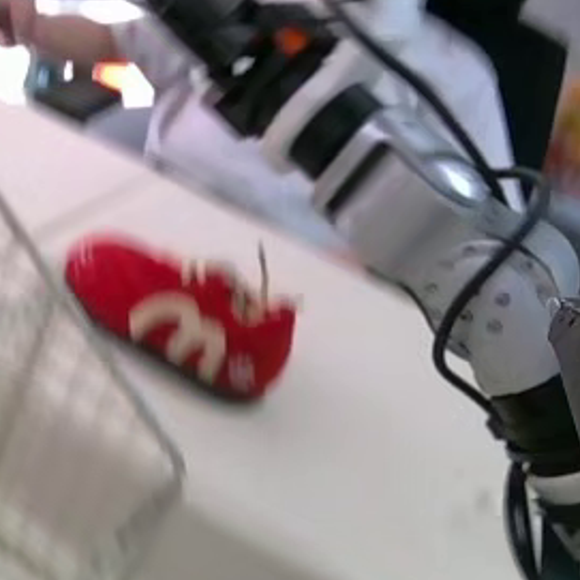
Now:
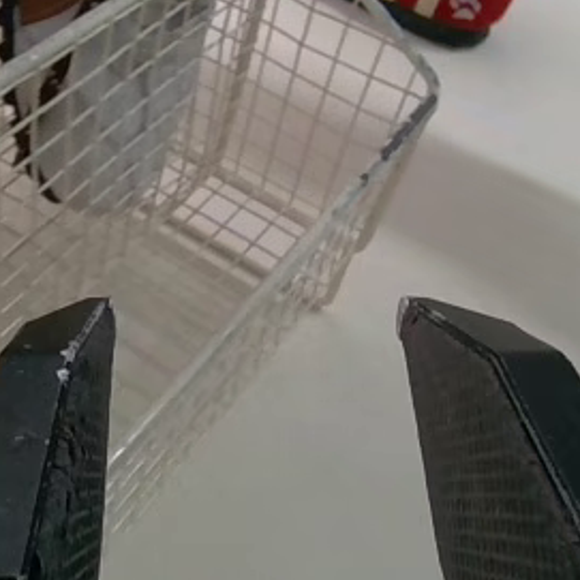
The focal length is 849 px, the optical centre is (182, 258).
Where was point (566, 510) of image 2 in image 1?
on the gripper
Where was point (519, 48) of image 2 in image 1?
[290, 412]
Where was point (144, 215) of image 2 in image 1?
out of view
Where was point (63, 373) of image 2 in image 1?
on the gripper
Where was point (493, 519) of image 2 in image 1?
on the gripper
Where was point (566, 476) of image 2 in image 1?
on the gripper
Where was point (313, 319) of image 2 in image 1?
out of view
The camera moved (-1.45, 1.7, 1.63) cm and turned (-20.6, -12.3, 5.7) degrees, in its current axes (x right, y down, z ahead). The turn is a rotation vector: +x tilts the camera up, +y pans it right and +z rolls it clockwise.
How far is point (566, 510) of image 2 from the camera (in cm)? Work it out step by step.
In image 1: it moves with the camera, so can't triangulate
Depth ≈ 6.1 cm
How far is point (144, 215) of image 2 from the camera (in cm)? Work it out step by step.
In image 1: out of view, so can't triangulate
Depth ≈ 35.5 cm
